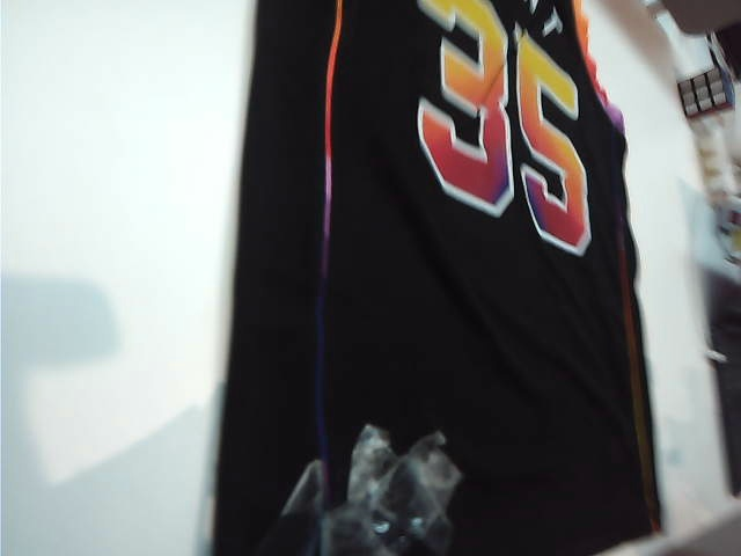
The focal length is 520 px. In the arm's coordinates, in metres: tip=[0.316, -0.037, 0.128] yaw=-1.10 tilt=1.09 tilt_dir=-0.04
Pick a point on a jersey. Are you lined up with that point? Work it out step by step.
Jersey: pixel (464, 348)
Where the gripper would land if lowered vertically: (126, 484)
Offset right in the image ~ 0.167 m
Offset up in the image ~ 0.073 m
Image right, in the arm's axes = (cos(yaw), sin(yaw)) = (cos(-1.10), sin(-1.10)) = (0.454, -0.891)
Image up, in the arm's axes = (-sin(yaw), cos(yaw)) = (0.891, 0.454)
Move = offset right * image right + offset up * image up = 0.167 * (0.454, -0.891) + 0.073 * (0.891, 0.454) = (0.141, -0.116) m
Goal = tip + move = (0.316, -0.037) + (0.141, -0.116) = (0.457, -0.153) m
Length of the move = sqrt(0.141**2 + (-0.116)**2) = 0.183 m
Lined up (within 0.02 m)? 0.183 >= 0.02, so no
